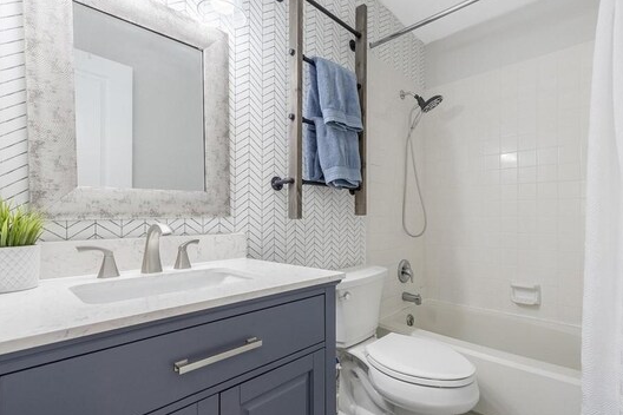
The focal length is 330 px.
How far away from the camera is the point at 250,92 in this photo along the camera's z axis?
1367mm

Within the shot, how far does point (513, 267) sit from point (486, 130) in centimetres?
88

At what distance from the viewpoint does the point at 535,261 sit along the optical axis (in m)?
1.85

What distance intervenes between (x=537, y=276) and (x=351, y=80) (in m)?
1.54

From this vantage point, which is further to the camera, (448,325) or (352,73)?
(448,325)

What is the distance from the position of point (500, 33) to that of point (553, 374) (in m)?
1.94

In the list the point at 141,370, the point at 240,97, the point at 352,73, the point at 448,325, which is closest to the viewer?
the point at 141,370

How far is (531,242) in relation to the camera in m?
1.86

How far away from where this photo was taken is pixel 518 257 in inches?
75.2

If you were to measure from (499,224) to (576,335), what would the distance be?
71 centimetres

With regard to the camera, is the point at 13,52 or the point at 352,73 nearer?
the point at 13,52

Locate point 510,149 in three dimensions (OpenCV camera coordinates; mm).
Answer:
(1228, -359, 1965)

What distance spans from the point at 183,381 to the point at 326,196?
1133 mm

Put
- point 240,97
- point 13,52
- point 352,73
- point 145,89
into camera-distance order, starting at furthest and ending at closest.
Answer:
point 352,73, point 240,97, point 145,89, point 13,52

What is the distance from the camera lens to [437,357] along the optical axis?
49.0 inches

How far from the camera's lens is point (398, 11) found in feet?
6.82

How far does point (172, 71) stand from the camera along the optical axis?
1.19m

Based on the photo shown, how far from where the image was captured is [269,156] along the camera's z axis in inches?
56.0

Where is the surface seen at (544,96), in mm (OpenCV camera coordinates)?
(1356, -646, 1847)

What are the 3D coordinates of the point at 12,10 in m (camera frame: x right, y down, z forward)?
(-0.74, -0.49, 0.91)

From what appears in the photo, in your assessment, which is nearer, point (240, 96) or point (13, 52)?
point (13, 52)

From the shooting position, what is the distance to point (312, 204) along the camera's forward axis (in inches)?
62.8

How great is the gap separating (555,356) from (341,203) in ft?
4.75
